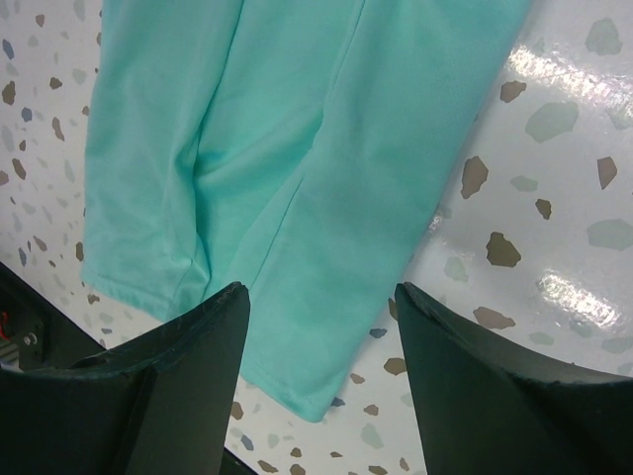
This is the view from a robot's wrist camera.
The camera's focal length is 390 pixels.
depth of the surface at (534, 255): 191 mm
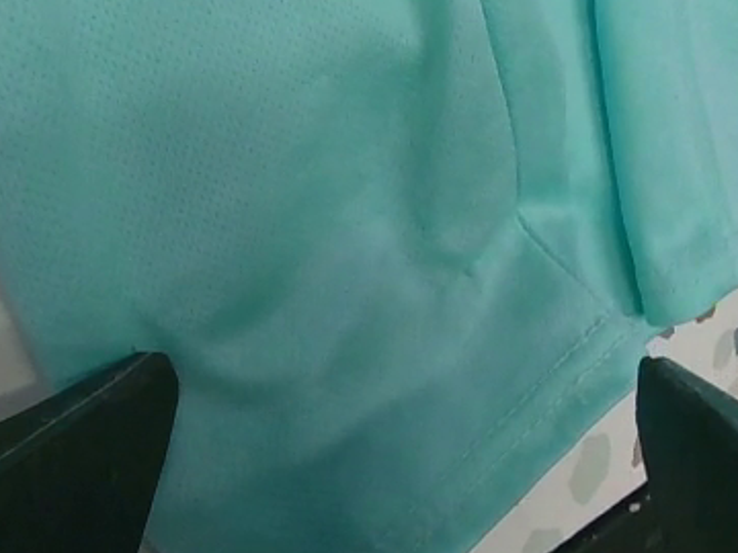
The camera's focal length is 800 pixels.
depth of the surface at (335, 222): 162 mm
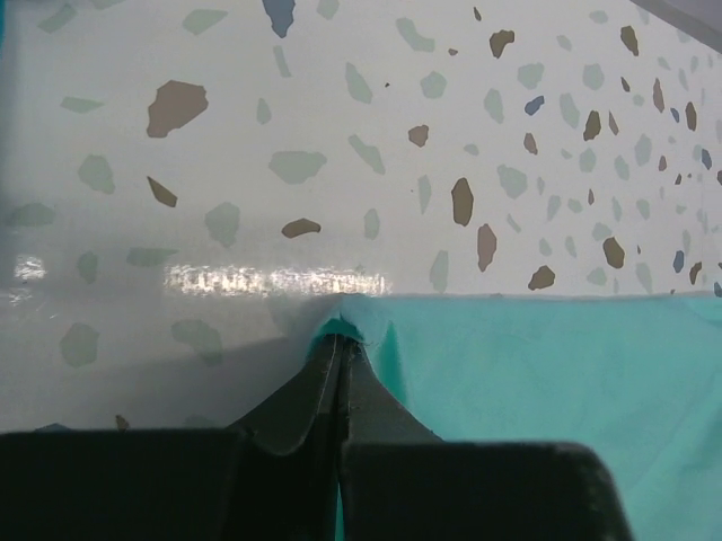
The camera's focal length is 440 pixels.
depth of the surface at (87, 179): 122 mm
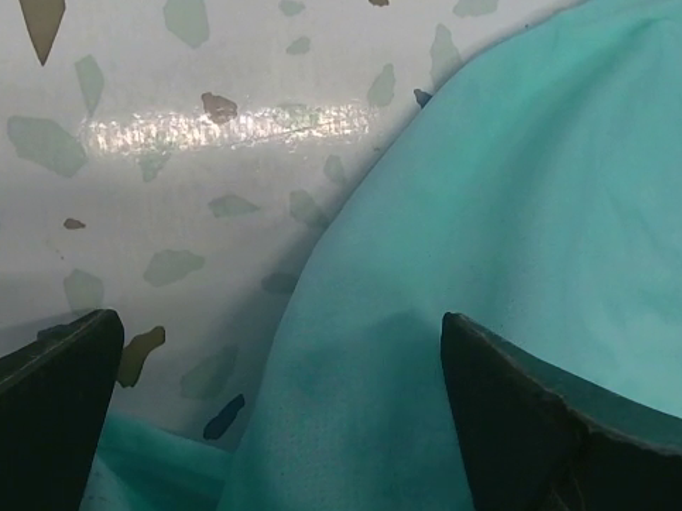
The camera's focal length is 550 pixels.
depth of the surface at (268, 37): 162 mm
